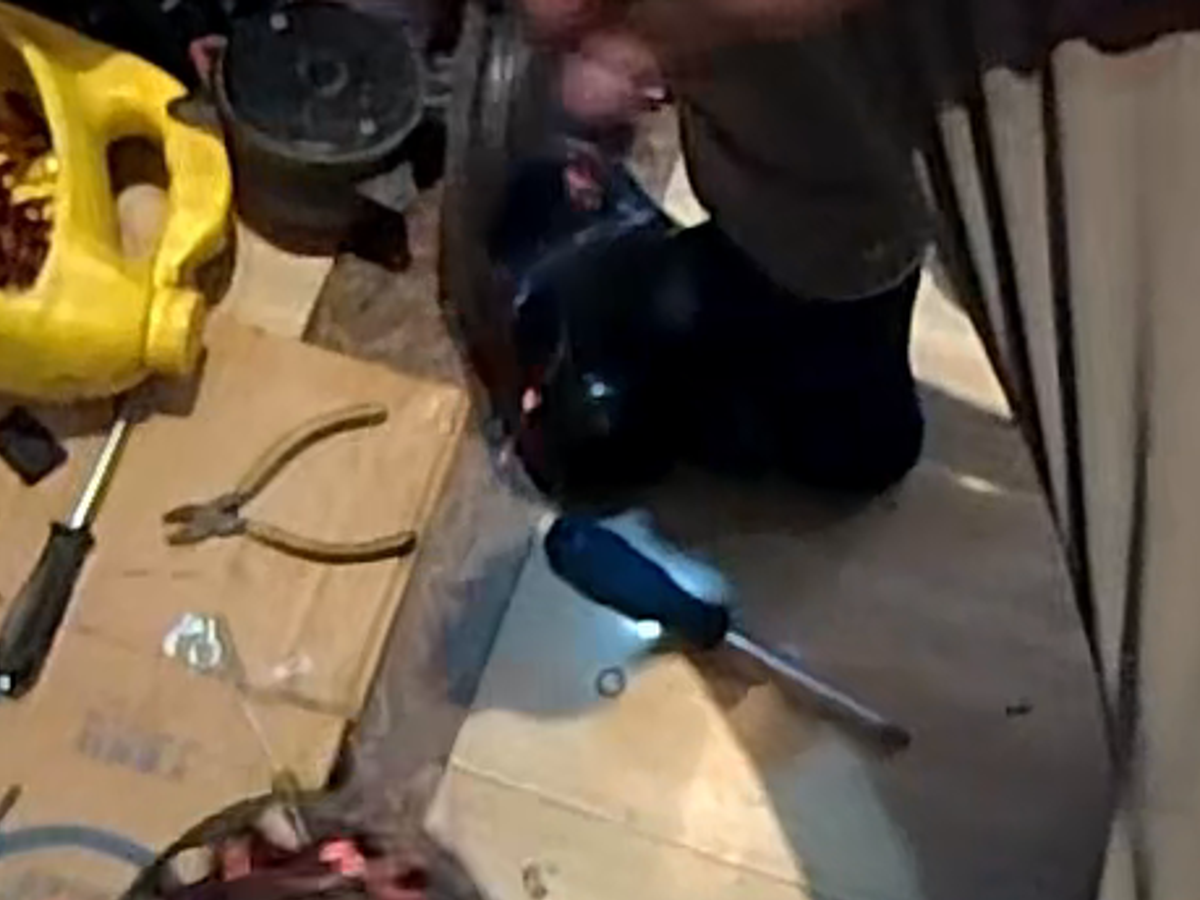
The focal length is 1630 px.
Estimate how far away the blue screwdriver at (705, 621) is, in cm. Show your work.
Edge pixels: (542, 545), (907, 731)
Actual size across the line of sight ≈ 19.9 cm
Size in the image = √((907 - 542)² + (731 - 545)²) = 410 px
Depth = focal length · actual size / size in the image = 1630 · 19.9 / 410 = 79.1 cm
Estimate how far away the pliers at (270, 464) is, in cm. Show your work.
Edge pixels: (167, 542), (386, 407)
Actual size across the line of sight ≈ 12.6 cm
Size in the image = √((386 - 167)² + (542 - 407)²) = 257 px
Depth = focal length · actual size / size in the image = 1630 · 12.6 / 257 = 79.9 cm
